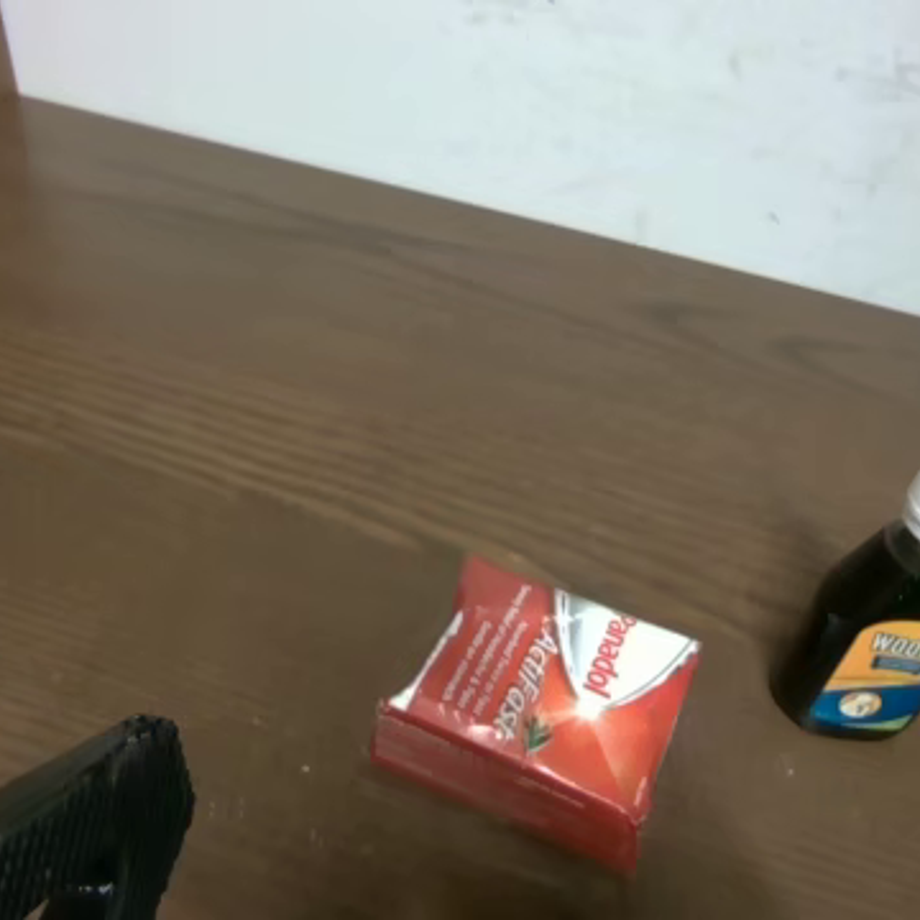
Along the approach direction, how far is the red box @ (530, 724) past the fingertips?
About 114 mm
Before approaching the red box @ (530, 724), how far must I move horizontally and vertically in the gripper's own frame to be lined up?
Left: 8 mm / down: 104 mm
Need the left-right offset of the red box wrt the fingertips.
Left: 8 mm
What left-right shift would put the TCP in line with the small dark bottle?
Right: 103 mm
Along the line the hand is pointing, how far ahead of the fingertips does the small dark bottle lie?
About 142 mm
